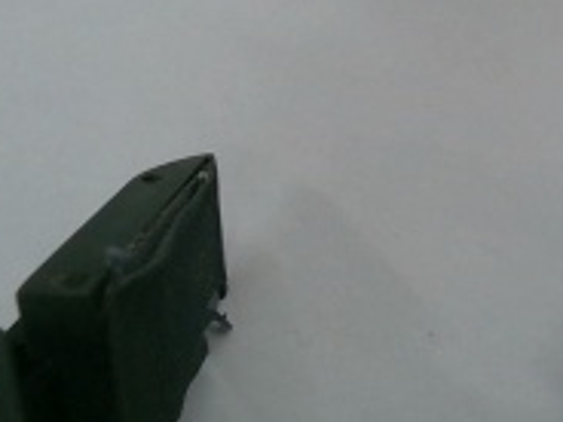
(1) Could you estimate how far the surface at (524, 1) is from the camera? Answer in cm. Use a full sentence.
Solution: The camera is separated from the surface at (524, 1) by 12.5 cm.
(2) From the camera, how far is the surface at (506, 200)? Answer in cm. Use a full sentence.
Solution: The distance between the lens and the surface at (506, 200) is 10.8 cm.
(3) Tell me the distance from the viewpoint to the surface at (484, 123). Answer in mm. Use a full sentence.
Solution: From where the picture was taken, the surface at (484, 123) is about 115 mm away.
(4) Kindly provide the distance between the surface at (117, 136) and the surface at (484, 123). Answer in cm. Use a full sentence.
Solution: The estimated distance from the surface at (484, 123) to the surface at (117, 136) is 6.6 cm.
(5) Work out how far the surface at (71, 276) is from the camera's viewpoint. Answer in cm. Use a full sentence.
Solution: In camera coordinates, the surface at (71, 276) has a depth of 6.8 cm.
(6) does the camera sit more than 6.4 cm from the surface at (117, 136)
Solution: yes
